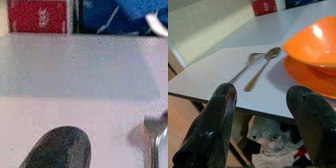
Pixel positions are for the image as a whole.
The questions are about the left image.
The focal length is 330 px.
1. What's the distance from my viewpoint to point (161, 21)? (Unit: centimetres) Just the number.
91.0
2. How far is point (161, 21) away from point (107, 136)? (Unit: centimetres) Just the number.
64.4
3. From this vantage point, how far off is point (51, 161)? (Unit: centimetres) Just the number.
7.5
4. If you measured straight from point (141, 103) to point (14, 139) with a ruler, what would you get? (Unit: centimetres) Just the number.
16.9
5. Now find how far point (2, 150) is from point (51, 161). (Unit: centimetres) Just the number.
25.7
6. how far away is point (104, 145) from the camera in this shot
(Unit: centimetres) Just the number.
32.4
7. Is point (141, 103) farther from the camera than point (107, 136), or is it the other way around?
point (141, 103)
8. From the camera, how far is point (14, 139)? (Unit: centimetres) Just the number.
34.0
